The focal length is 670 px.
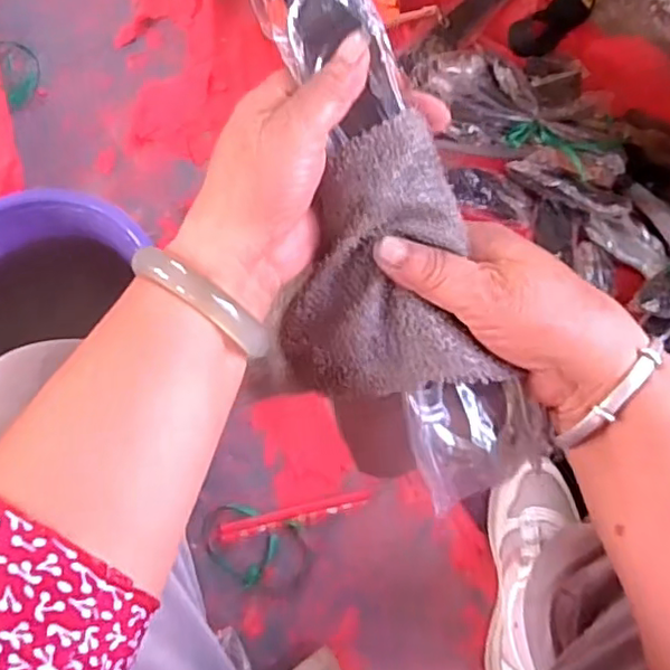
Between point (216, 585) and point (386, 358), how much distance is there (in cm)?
54.7

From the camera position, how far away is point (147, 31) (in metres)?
0.97

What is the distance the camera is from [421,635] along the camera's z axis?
80.4 centimetres

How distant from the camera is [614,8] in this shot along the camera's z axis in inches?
42.08

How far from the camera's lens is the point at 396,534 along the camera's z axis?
2.688ft

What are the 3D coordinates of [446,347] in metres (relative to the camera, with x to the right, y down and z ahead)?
(0.048, 0.003, 0.317)

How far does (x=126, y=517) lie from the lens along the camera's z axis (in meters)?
0.27

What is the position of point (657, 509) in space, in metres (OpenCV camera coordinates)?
(0.130, 0.069, 0.315)

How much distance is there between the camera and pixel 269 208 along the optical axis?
28.5 centimetres

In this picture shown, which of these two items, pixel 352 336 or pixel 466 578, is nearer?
pixel 352 336

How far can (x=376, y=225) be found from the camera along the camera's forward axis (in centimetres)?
30.9

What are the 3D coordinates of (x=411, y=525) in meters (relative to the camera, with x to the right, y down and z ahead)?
(0.078, 0.208, 0.822)

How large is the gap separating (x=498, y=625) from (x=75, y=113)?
33.08 inches

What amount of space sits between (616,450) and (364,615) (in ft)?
1.81

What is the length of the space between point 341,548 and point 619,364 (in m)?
0.56

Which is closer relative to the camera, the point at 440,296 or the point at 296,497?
the point at 440,296

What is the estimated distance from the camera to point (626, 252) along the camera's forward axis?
93.1cm

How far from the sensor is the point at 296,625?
2.592 ft

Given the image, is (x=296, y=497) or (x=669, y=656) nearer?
(x=669, y=656)

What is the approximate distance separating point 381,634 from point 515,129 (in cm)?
64.0

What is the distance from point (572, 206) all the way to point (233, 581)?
0.62m
